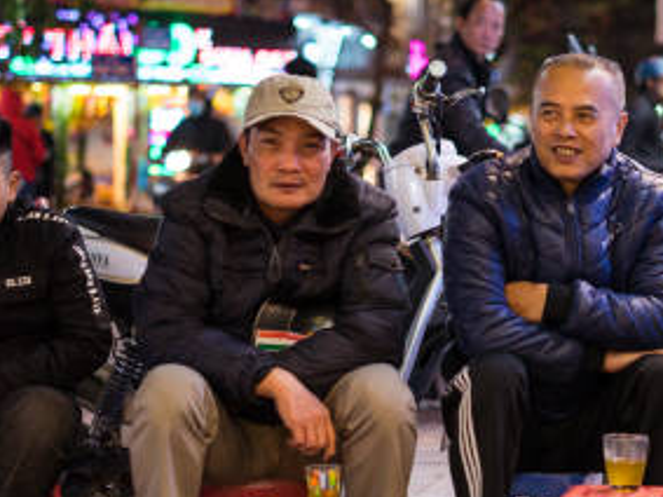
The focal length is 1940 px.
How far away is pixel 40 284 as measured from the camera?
5.57m

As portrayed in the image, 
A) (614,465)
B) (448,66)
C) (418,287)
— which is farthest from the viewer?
(448,66)

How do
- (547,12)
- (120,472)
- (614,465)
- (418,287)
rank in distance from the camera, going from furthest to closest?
(547,12) > (418,287) > (120,472) > (614,465)

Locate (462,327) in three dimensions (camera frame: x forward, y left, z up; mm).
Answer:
(5321, -361, -216)

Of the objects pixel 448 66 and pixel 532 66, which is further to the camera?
pixel 532 66

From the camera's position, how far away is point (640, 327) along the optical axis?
5210 millimetres

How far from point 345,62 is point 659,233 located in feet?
104

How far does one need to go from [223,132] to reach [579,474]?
14093 mm

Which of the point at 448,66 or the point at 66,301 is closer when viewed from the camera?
the point at 66,301

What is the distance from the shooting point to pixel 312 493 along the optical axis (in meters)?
4.83

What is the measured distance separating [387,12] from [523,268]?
37.0 metres

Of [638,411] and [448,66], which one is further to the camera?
[448,66]

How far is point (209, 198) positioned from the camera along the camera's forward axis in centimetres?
542

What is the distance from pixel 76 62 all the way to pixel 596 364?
904 inches

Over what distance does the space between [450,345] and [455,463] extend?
1896 mm

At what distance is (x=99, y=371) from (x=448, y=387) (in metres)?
1.51

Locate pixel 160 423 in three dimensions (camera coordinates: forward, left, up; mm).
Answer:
(5065, 445, -455)

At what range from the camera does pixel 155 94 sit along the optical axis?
3186 centimetres

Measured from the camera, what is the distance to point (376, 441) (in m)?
5.16

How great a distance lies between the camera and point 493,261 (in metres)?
5.34

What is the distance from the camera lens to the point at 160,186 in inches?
1028

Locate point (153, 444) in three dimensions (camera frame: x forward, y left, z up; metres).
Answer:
(5.06, 0.46, -0.51)

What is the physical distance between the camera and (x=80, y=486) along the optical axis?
20.2 ft
